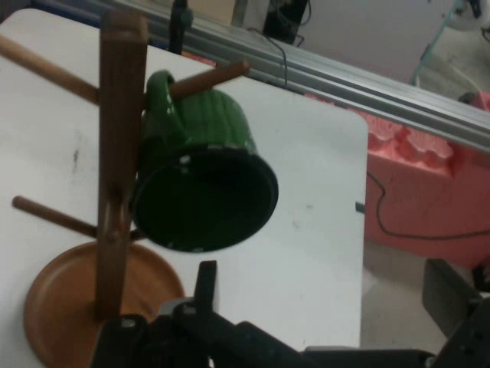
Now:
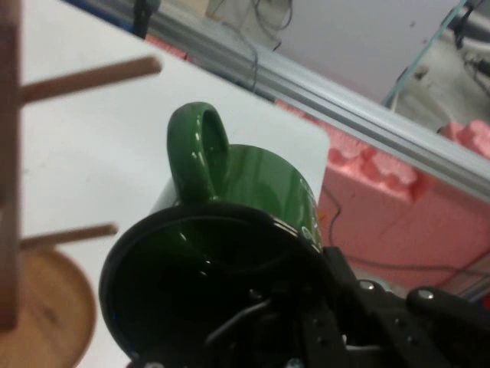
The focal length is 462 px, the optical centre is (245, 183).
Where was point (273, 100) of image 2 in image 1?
[304, 94]
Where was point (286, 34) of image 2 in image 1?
[307, 30]
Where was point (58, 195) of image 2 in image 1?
hidden
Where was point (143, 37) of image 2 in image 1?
[179, 53]
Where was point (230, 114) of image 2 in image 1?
[270, 113]
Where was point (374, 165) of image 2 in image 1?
[409, 145]
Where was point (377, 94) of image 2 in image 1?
[402, 74]
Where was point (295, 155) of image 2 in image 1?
[337, 142]
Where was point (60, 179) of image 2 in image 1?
hidden
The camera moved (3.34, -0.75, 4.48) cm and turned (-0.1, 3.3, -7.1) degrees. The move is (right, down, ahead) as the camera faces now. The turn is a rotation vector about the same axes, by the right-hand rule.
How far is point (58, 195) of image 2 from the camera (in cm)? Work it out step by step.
In image 1: hidden, so can't triangulate
Depth ≈ 49.5 cm
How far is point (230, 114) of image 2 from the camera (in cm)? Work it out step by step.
In image 1: (270, 113)
Lens distortion: small
Without the rotation = (270, 113) rotated by (0.1, -3.3, 7.1) degrees = (252, 114)
Shift in x = 252 - 230 = 22 px
Pixels from centre = 252 - 245 = 7 px
Depth = (focal length * move right - pixels from centre * move ahead) / shift = (462 * 3.34 - 7 * 4.48) / 22 = (1543.08 - 31.36) / 22 = 1511.72 / 22 = 68.7 cm
